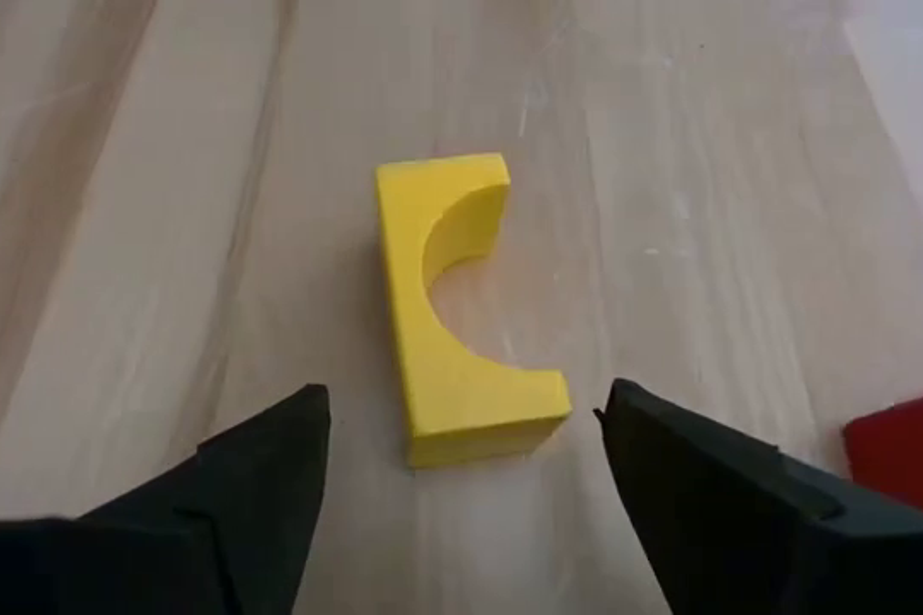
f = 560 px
Q: lateral offset of the yellow arch-shaped block near (455, 390) from the end effector's fingertips. [millimeters]
Answer: left: 4 millimeters
